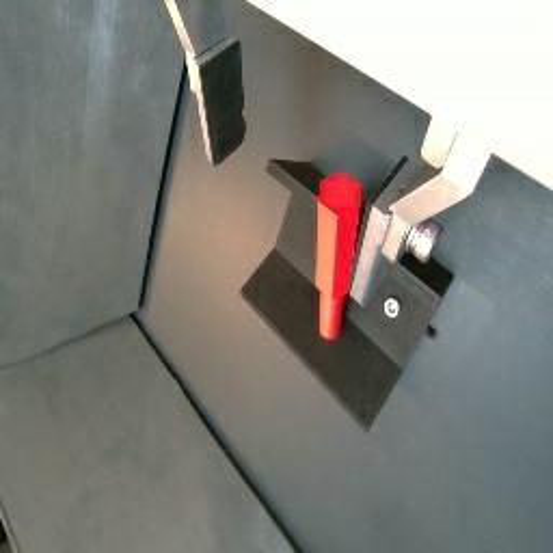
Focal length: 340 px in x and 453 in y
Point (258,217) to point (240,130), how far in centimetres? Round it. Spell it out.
Twelve centimetres
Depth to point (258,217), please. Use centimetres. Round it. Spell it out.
Twenty-nine centimetres
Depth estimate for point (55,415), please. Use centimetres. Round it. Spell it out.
Thirty-nine centimetres
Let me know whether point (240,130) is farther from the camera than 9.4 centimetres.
Yep
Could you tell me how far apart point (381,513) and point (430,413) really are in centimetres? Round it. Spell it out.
Eight centimetres
